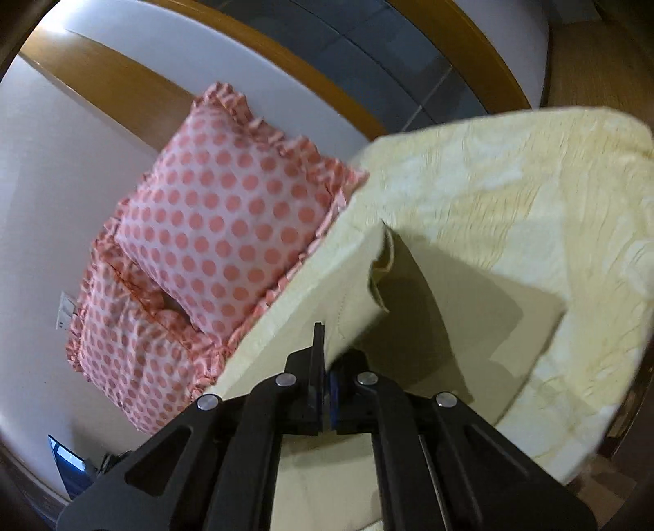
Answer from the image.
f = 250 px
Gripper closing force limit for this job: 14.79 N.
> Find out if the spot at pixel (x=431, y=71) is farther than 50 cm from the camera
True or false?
true
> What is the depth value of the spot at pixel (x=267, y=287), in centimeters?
42.1 cm
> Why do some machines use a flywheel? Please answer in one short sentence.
A flywheel stores rotational energy and helps keep the machine's speed steady.
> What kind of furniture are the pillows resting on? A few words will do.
A bed with pale yellow bedding
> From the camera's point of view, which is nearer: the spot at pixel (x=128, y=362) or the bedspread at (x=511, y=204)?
the bedspread at (x=511, y=204)
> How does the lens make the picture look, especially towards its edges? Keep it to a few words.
Curved, with wide-angle distortion
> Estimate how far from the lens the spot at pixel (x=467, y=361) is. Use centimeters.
11.3 cm
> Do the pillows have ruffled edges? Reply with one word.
Yes
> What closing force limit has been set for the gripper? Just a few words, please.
14.79 N
